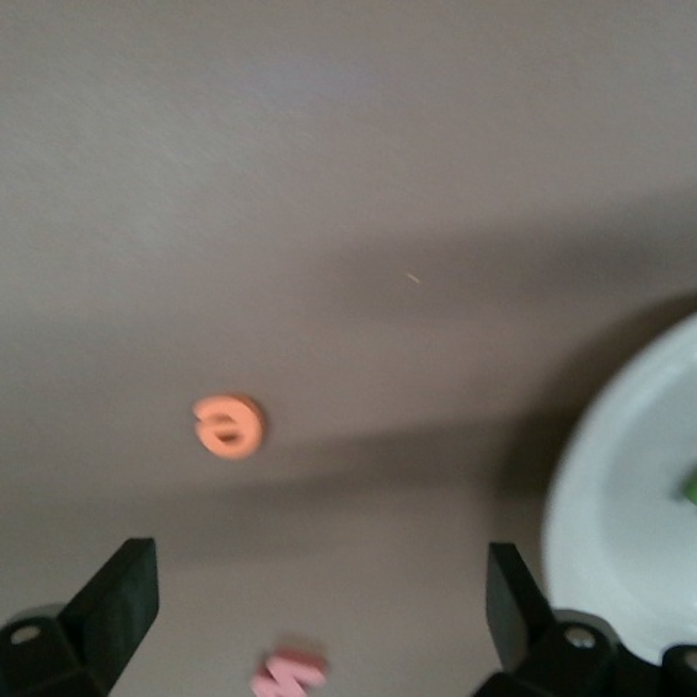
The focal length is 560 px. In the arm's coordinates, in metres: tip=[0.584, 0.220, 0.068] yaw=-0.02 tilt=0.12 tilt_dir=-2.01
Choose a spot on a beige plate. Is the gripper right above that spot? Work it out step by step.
Beige plate: pixel (651, 479)
Spot straight below the gripper: (344, 454)
Error right in the picture ≈ 0.124 m
Error up in the picture ≈ -0.007 m
Picture right, in the arm's axes = (cos(yaw), sin(yaw)) = (cos(-0.02), sin(-0.02)) = (1.000, -0.020)
Picture up, in the arm's axes = (-sin(yaw), cos(yaw)) = (0.020, 1.000)
Move = error right × picture right + error up × picture up = 0.124 × (1.000, -0.020) + (-0.007) × (0.020, 1.000) = (0.124, -0.009) m
New position = tip + move = (0.584, 0.220) + (0.124, -0.009) = (0.708, 0.211) m
Length of the move = √(0.124² + (-0.009)²) = 0.124 m
Lined up (within 0.02 m)? 0.124 ≥ 0.02, so no
